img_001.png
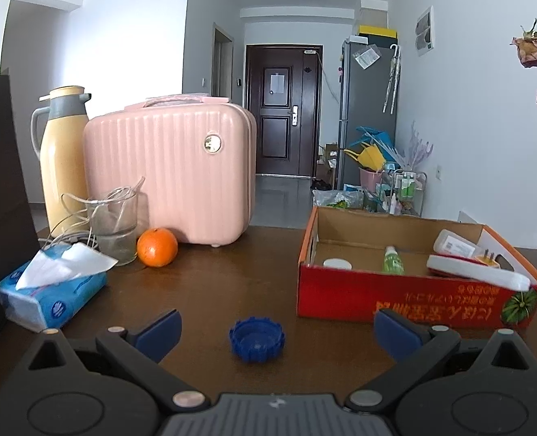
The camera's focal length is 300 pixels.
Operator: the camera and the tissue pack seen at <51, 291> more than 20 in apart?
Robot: No
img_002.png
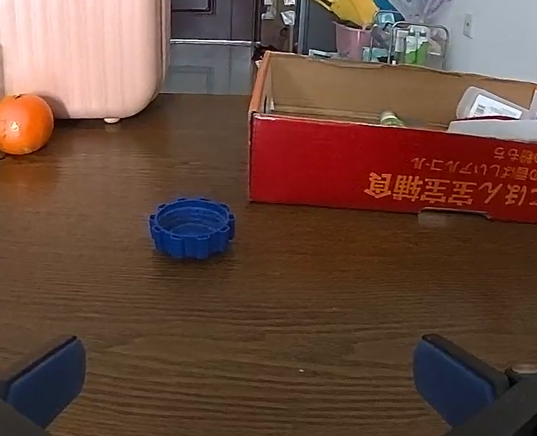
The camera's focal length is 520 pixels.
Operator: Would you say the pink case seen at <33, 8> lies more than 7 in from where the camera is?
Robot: Yes
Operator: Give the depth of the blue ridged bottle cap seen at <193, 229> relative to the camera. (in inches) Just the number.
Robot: 12.8
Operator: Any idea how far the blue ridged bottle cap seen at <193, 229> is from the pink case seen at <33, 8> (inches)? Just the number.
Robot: 11.6
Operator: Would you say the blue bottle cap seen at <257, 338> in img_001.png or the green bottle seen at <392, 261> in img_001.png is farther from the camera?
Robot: green bottle
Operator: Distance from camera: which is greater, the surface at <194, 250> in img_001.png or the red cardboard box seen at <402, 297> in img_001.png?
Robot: surface at <194, 250> in img_001.png
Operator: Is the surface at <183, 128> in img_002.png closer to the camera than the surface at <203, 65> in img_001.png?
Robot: Yes
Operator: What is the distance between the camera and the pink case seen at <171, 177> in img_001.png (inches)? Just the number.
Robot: 17.8
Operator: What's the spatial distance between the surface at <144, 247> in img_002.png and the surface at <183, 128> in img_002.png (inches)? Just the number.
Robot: 8.5
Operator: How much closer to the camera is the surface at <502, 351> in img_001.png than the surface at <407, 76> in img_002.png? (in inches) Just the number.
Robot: 18.4
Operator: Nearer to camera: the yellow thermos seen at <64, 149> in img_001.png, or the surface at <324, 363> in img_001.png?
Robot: surface at <324, 363> in img_001.png
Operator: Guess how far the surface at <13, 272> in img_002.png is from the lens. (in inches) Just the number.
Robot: 11.4
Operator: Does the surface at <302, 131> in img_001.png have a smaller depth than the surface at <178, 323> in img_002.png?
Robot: No
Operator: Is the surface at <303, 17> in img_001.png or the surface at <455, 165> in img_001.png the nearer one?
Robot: surface at <455, 165> in img_001.png
